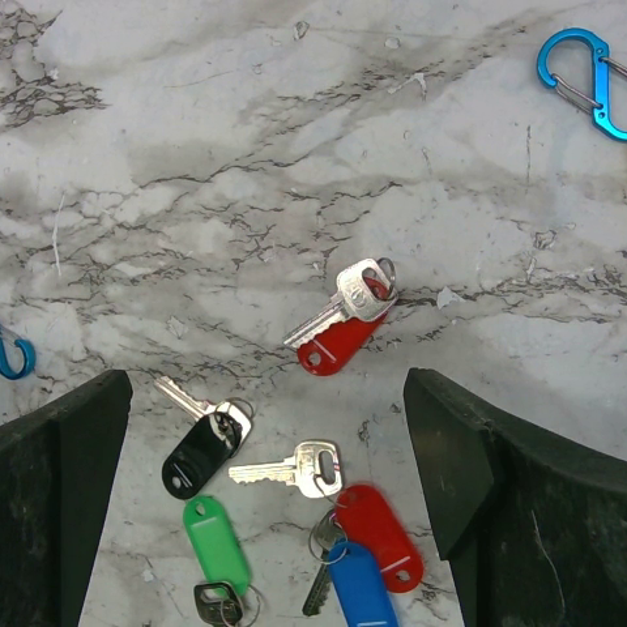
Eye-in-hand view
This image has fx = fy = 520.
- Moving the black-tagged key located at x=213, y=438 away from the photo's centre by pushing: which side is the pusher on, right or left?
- right
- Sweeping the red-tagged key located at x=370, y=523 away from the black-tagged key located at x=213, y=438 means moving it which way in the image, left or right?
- right
